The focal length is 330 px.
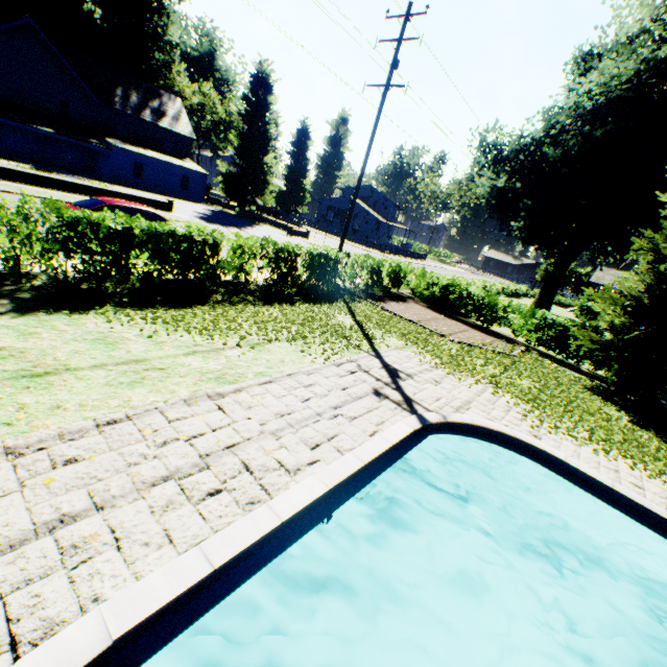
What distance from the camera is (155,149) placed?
126 ft

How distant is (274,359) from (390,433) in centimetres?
303

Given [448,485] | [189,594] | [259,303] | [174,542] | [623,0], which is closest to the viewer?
[189,594]

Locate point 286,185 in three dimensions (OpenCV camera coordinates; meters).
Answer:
(-7.89, -24.97, 56.27)

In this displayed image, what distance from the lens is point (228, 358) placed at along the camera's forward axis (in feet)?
22.6

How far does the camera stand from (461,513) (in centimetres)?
807

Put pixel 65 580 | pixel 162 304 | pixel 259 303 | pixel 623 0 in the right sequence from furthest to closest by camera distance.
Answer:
pixel 623 0
pixel 259 303
pixel 162 304
pixel 65 580

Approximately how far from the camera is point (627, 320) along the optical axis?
11.8 metres

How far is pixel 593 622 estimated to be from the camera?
6.81 metres

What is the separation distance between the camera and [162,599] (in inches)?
108

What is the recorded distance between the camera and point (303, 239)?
3360 cm

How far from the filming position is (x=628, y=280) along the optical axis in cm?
1254

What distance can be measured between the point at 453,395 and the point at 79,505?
7540 mm

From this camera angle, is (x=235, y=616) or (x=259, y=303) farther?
(x=259, y=303)

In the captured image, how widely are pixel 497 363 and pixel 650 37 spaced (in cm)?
2343

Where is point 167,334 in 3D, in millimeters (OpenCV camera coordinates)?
(-3491, 20, 7027)

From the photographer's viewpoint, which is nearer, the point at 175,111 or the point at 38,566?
the point at 38,566

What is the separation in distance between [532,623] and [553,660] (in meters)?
0.57

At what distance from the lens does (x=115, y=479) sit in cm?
366

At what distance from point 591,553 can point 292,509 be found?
6.78 metres

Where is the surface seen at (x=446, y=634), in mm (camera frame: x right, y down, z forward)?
(2013, 5360, 5952)

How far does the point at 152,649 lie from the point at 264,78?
43.2 m

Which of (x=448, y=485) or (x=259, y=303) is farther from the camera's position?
(x=259, y=303)
